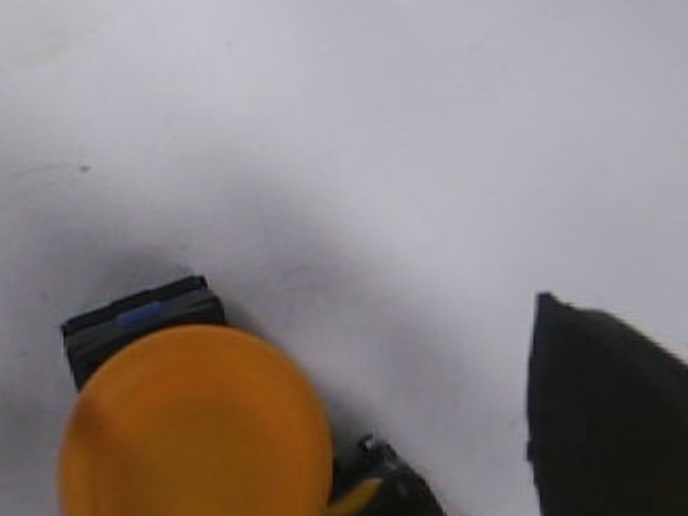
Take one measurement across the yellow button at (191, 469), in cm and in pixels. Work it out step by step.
True span ~ 3.8 cm
Endpoints: (60, 469), (329, 469)
Apparent span = 329 - 60 = 269 px
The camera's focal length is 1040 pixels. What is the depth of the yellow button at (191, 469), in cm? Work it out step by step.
Distance = focal length * true span / apparent span = 1040 * 3.8 / 269 = 14.7 cm
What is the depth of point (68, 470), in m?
0.14
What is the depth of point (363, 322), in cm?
22.6
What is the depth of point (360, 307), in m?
0.23
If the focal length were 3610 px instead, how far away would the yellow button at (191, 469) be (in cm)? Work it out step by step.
Distance = focal length * true span / apparent span = 3610 * 3.8 / 269 = 51.0 cm
